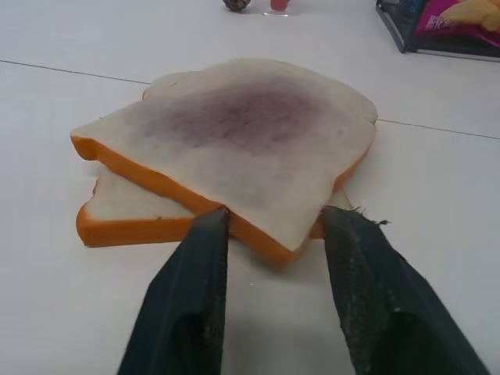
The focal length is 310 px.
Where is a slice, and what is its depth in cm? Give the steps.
Pixel: (123, 214)
Opposite edges: (87, 202), (169, 241)
Apparent size = √((169 − 87)² + (241 − 202)²) = 91 px
Physical size ≈ 3.7 cm
Depth = focal length × physical size ÷ apparent size = 310 × 3.7 ÷ 91 = 12.6 cm
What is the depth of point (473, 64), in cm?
31.8
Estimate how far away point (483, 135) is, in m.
0.207
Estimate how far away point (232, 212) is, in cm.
10.5
